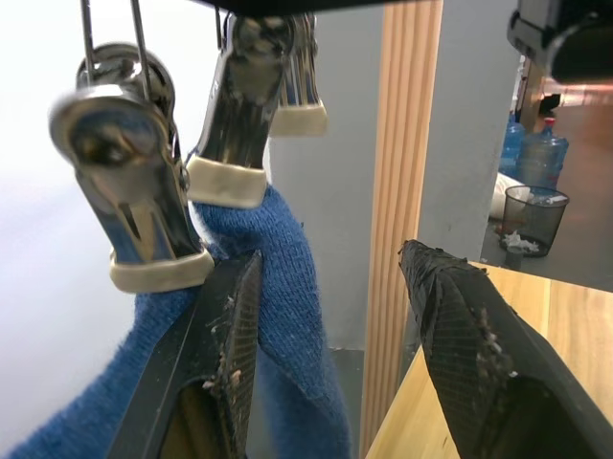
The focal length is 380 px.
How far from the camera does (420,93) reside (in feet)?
1.114

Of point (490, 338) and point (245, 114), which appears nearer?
point (490, 338)

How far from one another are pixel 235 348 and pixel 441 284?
1.71 inches

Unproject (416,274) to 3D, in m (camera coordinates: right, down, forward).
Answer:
(0.027, 0.011, 0.092)

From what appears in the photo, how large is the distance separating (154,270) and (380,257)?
326mm

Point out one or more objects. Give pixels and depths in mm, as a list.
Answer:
- soft blue ankle sock (279,288): 95 mm

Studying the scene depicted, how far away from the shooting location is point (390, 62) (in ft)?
1.137

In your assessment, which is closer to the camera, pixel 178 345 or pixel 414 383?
pixel 178 345

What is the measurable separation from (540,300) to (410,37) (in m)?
0.290

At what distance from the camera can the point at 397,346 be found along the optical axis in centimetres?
42.5

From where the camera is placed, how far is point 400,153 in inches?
13.82

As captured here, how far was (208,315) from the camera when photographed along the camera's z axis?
68 mm

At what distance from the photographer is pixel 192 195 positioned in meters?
0.095

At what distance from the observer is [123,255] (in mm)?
81

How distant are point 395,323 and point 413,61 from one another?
0.267 m

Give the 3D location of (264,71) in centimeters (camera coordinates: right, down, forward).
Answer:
(-0.9, -3.5, 8.2)

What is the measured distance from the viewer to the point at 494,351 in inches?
2.41

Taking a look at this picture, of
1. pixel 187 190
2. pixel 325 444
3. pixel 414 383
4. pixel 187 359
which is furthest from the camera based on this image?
pixel 414 383
